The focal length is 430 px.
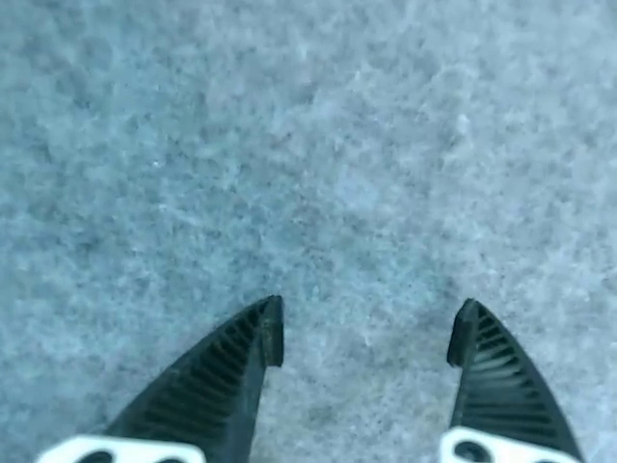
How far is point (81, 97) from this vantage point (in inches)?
4.25

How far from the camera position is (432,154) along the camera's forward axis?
119 mm

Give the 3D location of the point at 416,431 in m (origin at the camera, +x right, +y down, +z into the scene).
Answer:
(0.028, 0.058, 0.126)

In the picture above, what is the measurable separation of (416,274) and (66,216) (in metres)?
0.093

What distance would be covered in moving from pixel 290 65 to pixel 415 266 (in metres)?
0.064

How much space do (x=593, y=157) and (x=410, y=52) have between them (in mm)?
61

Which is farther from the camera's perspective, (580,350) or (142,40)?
(580,350)

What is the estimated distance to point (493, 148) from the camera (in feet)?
0.395

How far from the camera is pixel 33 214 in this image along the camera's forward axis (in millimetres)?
109

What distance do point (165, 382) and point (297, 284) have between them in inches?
1.67

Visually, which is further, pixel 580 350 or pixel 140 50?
pixel 580 350

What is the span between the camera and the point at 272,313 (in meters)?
0.107

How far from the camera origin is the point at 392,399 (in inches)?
4.90

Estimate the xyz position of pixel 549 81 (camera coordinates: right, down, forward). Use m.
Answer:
(0.064, -0.042, 0.120)

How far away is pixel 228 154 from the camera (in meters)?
0.113

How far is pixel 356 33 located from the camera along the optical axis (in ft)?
0.372

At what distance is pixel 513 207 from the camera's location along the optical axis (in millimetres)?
123

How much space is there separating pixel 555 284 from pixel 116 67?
0.133 metres

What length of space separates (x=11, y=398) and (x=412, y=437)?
0.357 ft

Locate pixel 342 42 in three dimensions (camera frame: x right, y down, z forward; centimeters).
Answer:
(0.6, -4.9, 11.3)
